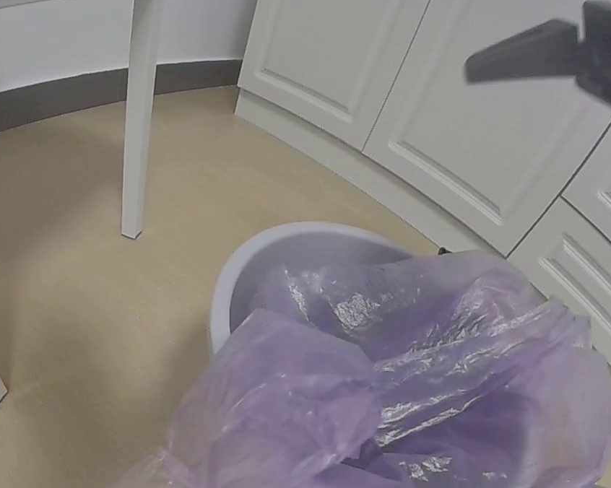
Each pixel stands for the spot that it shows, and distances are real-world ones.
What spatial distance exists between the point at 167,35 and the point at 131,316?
2.917 feet

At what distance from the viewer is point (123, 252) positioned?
1.713ft

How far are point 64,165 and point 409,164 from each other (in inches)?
28.60

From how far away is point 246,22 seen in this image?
3.973ft

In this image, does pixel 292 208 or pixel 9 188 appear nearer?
pixel 9 188

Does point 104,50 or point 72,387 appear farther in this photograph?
point 104,50

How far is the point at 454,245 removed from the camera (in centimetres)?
89.9

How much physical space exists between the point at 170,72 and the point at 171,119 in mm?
218

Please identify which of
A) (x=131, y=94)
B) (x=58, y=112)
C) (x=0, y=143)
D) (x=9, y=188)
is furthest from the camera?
(x=58, y=112)

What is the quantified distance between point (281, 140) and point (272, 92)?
13.1 cm

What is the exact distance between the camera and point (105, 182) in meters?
0.646

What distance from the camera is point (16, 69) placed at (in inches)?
26.15

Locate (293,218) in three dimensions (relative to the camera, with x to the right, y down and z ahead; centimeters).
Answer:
(-2.3, -5.1, 76.4)

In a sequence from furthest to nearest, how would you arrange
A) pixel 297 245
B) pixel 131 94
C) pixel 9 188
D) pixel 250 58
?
pixel 250 58 → pixel 9 188 → pixel 131 94 → pixel 297 245

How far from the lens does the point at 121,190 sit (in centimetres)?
64.0

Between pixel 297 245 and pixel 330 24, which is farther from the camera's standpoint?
pixel 330 24

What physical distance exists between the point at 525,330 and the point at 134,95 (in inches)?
18.03

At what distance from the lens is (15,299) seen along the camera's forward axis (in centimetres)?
38.5

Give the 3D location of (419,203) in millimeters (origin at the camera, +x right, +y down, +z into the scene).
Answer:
(266, -98, 910)

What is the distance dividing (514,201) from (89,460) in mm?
874

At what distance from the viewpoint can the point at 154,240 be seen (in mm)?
568

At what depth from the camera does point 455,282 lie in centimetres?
22.8

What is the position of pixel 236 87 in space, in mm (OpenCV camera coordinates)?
(-218, -562, 1331)
